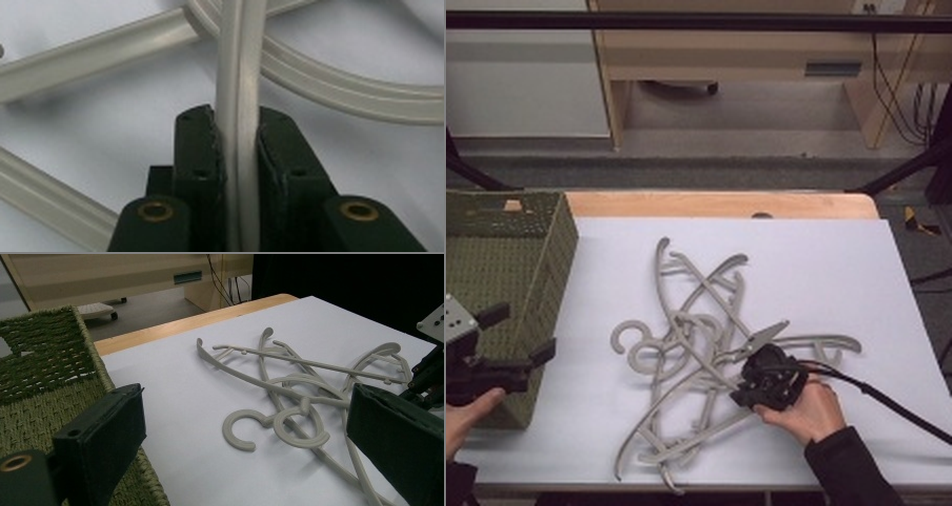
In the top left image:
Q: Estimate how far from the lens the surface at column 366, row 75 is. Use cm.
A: Roughly 12.6 centimeters from the viewpoint.
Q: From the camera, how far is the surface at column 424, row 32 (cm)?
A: Somewhere near 12.8 centimeters.
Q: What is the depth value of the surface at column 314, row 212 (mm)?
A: Roughly 71 millimeters.
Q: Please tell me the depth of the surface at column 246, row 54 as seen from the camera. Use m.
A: Looks like 0.085 meters.
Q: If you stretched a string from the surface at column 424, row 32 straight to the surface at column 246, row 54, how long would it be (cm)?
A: About 7.0 centimeters apart.
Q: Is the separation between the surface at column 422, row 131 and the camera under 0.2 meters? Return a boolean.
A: true
